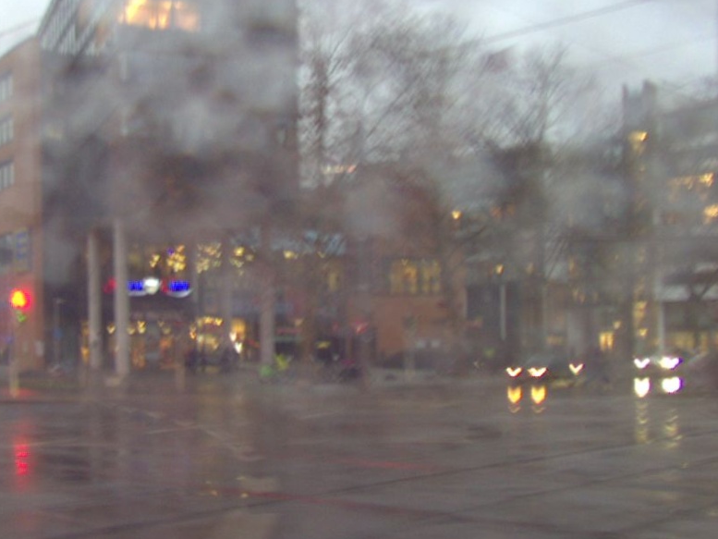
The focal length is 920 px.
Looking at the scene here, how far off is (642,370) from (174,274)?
103 ft

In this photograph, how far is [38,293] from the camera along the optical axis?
201ft

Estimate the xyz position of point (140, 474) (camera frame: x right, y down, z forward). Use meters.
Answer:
(-2.56, 2.36, 10.59)

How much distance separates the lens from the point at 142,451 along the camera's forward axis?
13064 millimetres

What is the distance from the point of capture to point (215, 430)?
16.6m

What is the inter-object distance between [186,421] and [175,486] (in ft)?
29.8

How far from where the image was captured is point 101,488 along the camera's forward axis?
31.0 ft

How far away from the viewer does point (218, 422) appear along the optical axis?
60.8 feet

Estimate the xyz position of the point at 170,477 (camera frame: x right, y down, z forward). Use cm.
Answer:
(-217, 234, 1043)

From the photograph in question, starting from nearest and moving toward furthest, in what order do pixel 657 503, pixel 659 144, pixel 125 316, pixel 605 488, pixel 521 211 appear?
pixel 657 503 → pixel 605 488 → pixel 521 211 → pixel 125 316 → pixel 659 144

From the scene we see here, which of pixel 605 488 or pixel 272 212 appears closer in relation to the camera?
pixel 605 488

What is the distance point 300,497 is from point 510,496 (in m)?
1.96

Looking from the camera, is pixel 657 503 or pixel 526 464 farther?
pixel 526 464

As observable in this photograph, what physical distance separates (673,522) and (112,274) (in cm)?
6073

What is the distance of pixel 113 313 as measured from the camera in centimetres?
6409

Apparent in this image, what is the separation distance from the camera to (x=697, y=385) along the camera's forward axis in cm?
3116

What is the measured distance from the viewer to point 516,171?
2127 inches

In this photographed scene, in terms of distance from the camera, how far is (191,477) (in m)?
10.4

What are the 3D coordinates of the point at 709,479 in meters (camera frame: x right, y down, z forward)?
(3.61, 2.18, 10.57)

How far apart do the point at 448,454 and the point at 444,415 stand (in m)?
7.72

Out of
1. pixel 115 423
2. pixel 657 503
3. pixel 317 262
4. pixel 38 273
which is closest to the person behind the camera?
pixel 657 503

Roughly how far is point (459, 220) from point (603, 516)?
47640mm

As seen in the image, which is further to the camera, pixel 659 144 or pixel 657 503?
pixel 659 144
